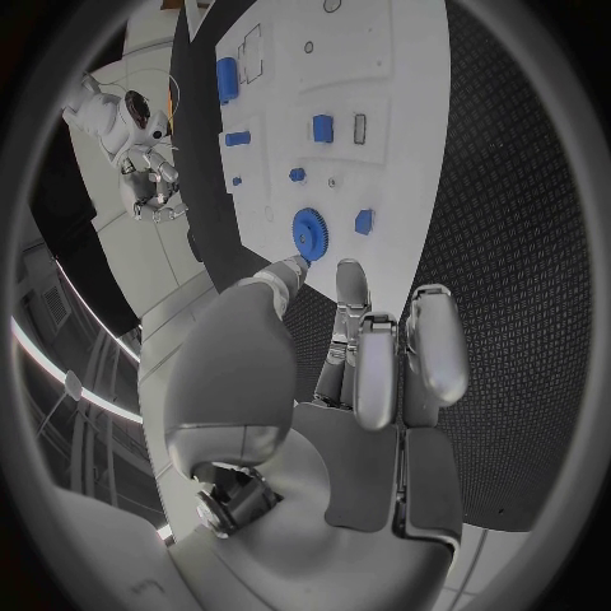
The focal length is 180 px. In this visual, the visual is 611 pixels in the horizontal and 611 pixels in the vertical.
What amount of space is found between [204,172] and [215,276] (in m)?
0.462

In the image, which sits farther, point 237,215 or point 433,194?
point 237,215

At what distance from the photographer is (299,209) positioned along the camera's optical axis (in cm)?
23.2

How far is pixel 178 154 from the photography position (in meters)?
0.596

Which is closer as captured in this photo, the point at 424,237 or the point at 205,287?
the point at 424,237

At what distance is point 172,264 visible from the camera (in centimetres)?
147.9

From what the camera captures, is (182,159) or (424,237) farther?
(182,159)

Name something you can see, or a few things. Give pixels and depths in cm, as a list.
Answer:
- gear [309,232]: 21.2 cm

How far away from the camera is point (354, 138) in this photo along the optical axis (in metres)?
0.132

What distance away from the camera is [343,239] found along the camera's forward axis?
0.676 feet

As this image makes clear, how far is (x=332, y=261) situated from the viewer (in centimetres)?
23.4

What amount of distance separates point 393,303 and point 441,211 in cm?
9.7

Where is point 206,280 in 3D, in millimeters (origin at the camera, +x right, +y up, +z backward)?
(-1383, 302, -2123)

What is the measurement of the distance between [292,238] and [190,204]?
31.28 inches

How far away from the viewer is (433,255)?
0.143 m

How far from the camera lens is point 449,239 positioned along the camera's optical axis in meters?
0.126

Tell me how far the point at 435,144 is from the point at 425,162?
0.016 metres

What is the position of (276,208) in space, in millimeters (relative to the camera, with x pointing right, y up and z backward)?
(-51, 131, -262)
